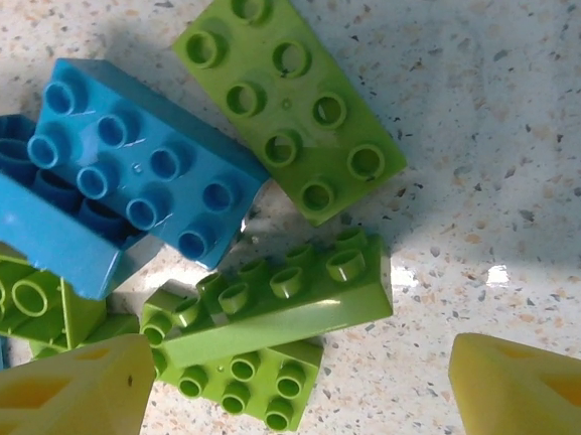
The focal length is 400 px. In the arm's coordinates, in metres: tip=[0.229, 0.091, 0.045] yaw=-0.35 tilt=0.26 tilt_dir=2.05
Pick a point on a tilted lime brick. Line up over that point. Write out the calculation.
Tilted lime brick: at (273, 299)
Where the gripper would land: (305, 337)
Error right in the image ~ -0.009 m
Error up in the image ~ 0.008 m
Image right, in the arm's axes = (cos(yaw), sin(yaw)) = (cos(-0.35), sin(-0.35)) = (0.939, -0.343)
Image up, in the arm's axes = (-sin(yaw), cos(yaw)) = (0.343, 0.939)
Move = error right * image right + error up * image up = -0.009 * (0.939, -0.343) + 0.008 * (0.343, 0.939) = (-0.006, 0.011) m
Target = tip + move = (0.229, 0.091) + (-0.006, 0.011) = (0.223, 0.102) m
Length of the move = sqrt((-0.006)**2 + 0.011**2) = 0.013 m
Lined up before the move (within 0.02 m)? 0.013 < 0.02, so yes
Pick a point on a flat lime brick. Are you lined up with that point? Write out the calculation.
Flat lime brick: at (288, 98)
Where the gripper would land: (305, 337)
Error right in the image ~ -0.007 m
Error up in the image ~ 0.058 m
Image right, in the arm's axes = (cos(yaw), sin(yaw)) = (cos(-0.35), sin(-0.35)) = (0.939, -0.343)
Image up, in the arm's axes = (-sin(yaw), cos(yaw)) = (0.343, 0.939)
Move = error right * image right + error up * image up = -0.007 * (0.939, -0.343) + 0.058 * (0.343, 0.939) = (0.013, 0.057) m
Target = tip + move = (0.229, 0.091) + (0.013, 0.057) = (0.242, 0.148) m
Length of the move = sqrt(0.013**2 + 0.057**2) = 0.058 m
Lined up (within 0.02 m)? 0.058 >= 0.02, so no
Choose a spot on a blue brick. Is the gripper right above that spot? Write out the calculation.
Blue brick: at (137, 168)
Where the gripper would land: (305, 337)
Error right in the image ~ -0.048 m
Error up in the image ~ 0.040 m
Image right, in the arm's axes = (cos(yaw), sin(yaw)) = (cos(-0.35), sin(-0.35)) = (0.939, -0.343)
Image up, in the arm's axes = (-sin(yaw), cos(yaw)) = (0.343, 0.939)
Move = error right * image right + error up * image up = -0.048 * (0.939, -0.343) + 0.040 * (0.343, 0.939) = (-0.031, 0.054) m
Target = tip + move = (0.229, 0.091) + (-0.031, 0.054) = (0.198, 0.145) m
Length of the move = sqrt((-0.031)**2 + 0.054**2) = 0.062 m
Lined up (within 0.02 m)? 0.062 >= 0.02, so no
